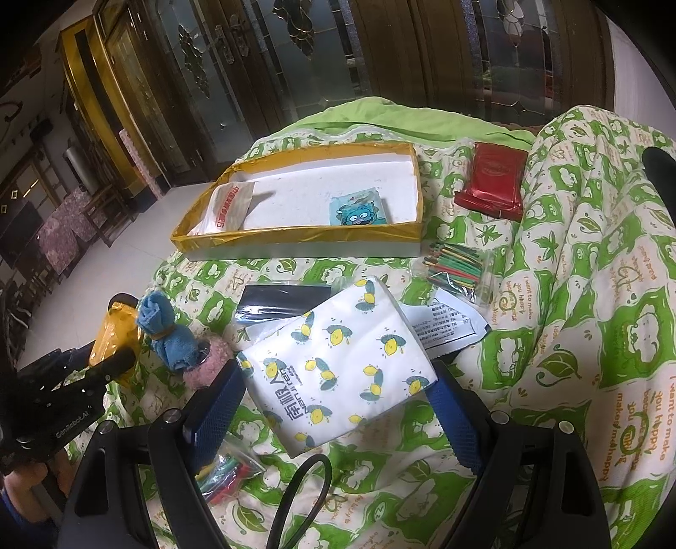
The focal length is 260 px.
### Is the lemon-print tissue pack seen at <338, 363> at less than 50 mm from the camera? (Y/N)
N

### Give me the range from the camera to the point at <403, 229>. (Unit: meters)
That's 0.202 m.

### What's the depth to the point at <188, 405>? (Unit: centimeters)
About 7.5 cm from the camera.

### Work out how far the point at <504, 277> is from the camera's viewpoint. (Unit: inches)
Looks like 6.1 in.

